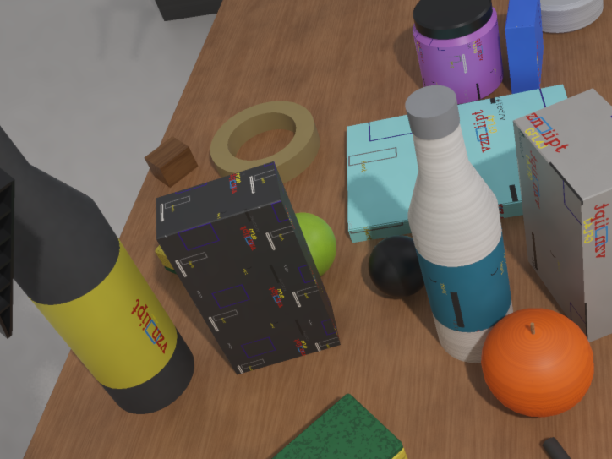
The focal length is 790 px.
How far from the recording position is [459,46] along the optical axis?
0.76 meters

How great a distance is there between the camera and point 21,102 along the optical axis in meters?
2.34

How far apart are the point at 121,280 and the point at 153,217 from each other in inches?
10.27

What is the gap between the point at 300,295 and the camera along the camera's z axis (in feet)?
1.96

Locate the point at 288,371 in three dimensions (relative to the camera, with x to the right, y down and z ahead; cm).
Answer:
(-1.4, 11.6, 64.4)

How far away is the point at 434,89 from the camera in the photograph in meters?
0.47

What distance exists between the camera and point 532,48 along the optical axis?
758mm

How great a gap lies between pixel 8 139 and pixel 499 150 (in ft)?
1.42

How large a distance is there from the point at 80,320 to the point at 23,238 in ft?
0.26

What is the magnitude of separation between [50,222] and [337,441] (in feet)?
0.80

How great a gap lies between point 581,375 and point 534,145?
0.508 ft

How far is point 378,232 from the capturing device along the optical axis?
2.334 feet

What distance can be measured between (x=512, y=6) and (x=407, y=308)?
32.8 centimetres

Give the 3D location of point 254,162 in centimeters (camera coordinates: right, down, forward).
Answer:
(-5.3, -6.8, 80.3)

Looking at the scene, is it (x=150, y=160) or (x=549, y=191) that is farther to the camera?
(x=150, y=160)

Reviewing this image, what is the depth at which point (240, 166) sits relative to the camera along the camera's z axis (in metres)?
0.80

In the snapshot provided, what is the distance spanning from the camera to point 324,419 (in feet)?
1.83

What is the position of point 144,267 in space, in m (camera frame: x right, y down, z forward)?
(-0.160, 0.038, 0.776)

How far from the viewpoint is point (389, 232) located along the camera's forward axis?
2.333 feet
